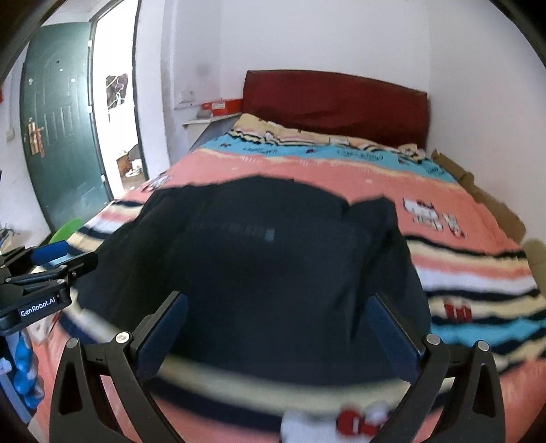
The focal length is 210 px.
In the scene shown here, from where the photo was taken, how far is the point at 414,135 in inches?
46.89

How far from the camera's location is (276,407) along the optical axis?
0.172 metres

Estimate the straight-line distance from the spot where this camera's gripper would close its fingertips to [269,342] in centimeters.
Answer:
8.7

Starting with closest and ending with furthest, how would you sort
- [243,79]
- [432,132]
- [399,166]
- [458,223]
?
[458,223]
[399,166]
[432,132]
[243,79]

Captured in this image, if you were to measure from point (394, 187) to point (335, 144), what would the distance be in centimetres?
58.6

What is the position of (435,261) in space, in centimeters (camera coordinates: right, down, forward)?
(36.1, 6.6, 37.8)

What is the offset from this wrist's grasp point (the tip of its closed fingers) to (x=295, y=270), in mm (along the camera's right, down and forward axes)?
(17, 2, 84)

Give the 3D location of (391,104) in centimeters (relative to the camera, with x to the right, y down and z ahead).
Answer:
(81.7, -91.9, 113.3)

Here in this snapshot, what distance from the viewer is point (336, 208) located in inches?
11.57

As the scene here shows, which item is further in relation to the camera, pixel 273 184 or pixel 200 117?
pixel 200 117

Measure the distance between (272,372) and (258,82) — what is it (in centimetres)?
173.3

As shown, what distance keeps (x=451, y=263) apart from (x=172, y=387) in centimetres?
57.9

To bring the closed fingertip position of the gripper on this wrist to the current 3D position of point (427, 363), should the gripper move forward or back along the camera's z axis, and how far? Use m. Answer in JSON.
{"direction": "back", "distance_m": 0.081}

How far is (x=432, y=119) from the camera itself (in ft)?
3.524

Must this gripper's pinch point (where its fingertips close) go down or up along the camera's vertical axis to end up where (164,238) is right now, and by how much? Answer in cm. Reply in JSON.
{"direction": "up", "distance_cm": 3.0}

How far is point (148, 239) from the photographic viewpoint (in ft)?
0.802

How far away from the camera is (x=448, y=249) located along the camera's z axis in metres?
0.412

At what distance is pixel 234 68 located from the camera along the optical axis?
135.0 cm

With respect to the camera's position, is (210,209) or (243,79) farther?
(243,79)

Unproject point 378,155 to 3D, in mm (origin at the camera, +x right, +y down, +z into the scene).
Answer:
(567, -431, 1026)

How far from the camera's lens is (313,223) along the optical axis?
25.5 cm

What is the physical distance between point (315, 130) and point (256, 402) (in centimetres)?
155.1

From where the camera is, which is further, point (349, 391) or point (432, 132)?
point (432, 132)

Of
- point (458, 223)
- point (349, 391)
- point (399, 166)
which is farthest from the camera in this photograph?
point (399, 166)

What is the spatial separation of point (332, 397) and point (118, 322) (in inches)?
10.95

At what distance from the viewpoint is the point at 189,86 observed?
113.1 cm

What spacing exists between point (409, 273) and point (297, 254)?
13.8 centimetres
